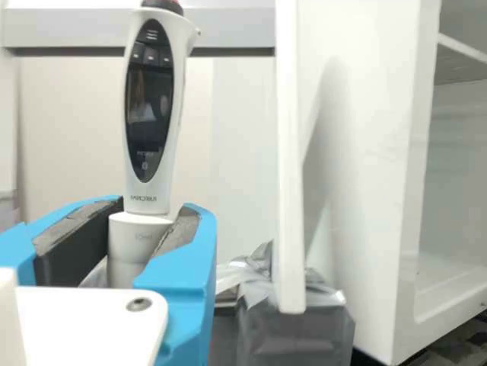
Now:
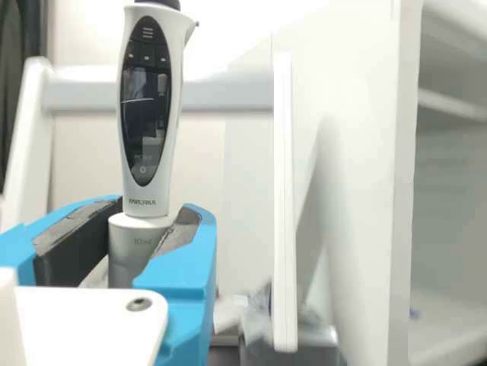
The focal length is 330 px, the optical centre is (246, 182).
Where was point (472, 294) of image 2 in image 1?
[468, 251]
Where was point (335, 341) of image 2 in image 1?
[343, 302]
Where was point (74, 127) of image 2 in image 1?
[45, 84]
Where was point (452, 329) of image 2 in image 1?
[452, 285]
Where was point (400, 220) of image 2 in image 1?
[415, 173]
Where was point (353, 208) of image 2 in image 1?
[361, 161]
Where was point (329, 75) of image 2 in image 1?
[337, 11]
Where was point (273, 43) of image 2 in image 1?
out of view
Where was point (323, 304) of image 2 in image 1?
[326, 262]
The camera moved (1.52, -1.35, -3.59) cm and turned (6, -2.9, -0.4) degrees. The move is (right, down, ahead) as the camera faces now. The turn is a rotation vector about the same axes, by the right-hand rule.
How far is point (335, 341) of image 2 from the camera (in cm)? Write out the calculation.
Match in image 1: (343, 302)
Lens distortion: small
Without the rotation = (343, 302) rotated by (-6, 2.9, 0.4) degrees = (365, 346)
Shift in x = 365 - 335 = 30 px
Pixels from centre = 365 - 246 = 119 px
Depth = (focal length * move right - pixels from centre * move ahead) / shift = (330 * 1.52 - 119 * (-3.59)) / 30 = (501.6 - (-427.21)) / 30 = 928.81 / 30 = 31.0 cm
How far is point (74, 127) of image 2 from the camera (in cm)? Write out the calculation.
Match in image 1: (45, 84)
Lens distortion: small
Without the rotation = (45, 84) rotated by (-6, 2.9, 0.4) degrees = (72, 122)
Shift in y = 122 - 127 = -5 px, too small to triangulate
Depth by eye ~ 117.6 cm
